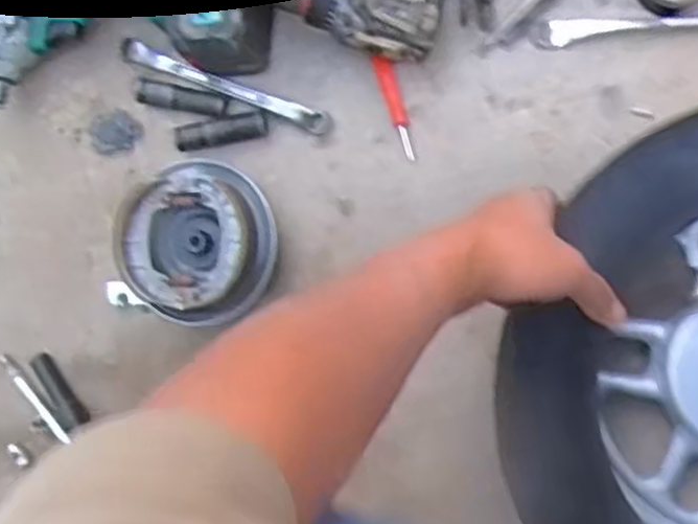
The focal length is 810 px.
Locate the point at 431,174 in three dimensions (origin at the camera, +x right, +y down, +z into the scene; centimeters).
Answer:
(6.3, -6.8, 62.2)

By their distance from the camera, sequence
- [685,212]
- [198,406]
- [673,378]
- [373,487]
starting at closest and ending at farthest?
1. [198,406]
2. [685,212]
3. [673,378]
4. [373,487]

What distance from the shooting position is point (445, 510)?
2.050ft

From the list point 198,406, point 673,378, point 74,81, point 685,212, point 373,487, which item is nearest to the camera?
point 198,406

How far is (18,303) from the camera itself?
675mm

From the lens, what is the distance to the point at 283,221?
64.3 centimetres

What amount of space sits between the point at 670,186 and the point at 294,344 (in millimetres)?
299

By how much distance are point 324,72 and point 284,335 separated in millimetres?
387

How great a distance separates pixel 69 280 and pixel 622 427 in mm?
445

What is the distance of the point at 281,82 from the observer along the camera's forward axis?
635mm

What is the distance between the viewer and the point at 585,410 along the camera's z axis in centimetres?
48.2

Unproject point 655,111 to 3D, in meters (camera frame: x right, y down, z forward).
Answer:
(0.228, -0.112, 0.596)

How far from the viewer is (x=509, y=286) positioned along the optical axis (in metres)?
0.421

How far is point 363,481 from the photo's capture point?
0.608m

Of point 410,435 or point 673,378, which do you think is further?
point 410,435

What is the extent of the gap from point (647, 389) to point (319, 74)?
336 millimetres

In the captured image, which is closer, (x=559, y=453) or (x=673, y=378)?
(x=559, y=453)

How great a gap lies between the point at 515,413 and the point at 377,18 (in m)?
0.291

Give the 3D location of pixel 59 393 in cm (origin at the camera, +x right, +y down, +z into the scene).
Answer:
(-23.3, 10.6, 65.7)

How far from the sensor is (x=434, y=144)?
62.3 centimetres

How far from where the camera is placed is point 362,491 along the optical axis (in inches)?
23.92

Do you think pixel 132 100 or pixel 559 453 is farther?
pixel 132 100

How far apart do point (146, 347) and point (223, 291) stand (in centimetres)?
10.3
